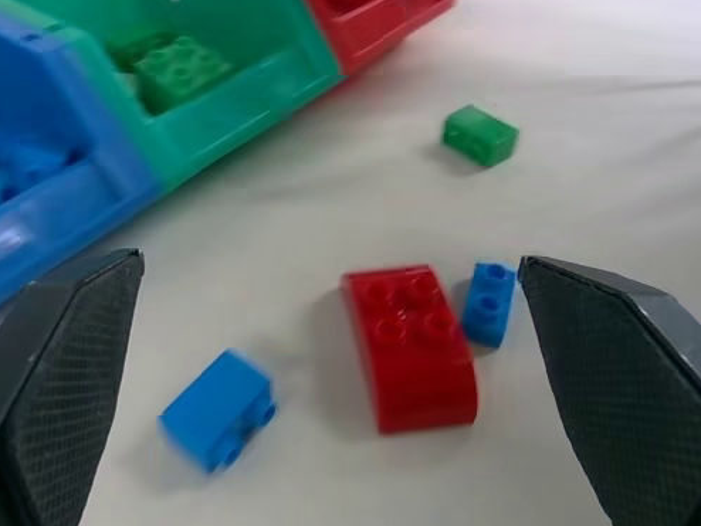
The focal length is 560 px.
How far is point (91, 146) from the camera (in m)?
0.22
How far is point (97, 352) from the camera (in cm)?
7.9
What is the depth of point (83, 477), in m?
0.07
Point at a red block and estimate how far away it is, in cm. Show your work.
Location: (409, 345)
Edge pixels: (393, 268), (434, 428)
Span in the image = √((434 - 393)² + (428 - 268)²) = 165 px
True span ≈ 5.6 cm
Depth = focal length × true span / span in the image = 560 × 5.6 / 165 = 19.0 cm
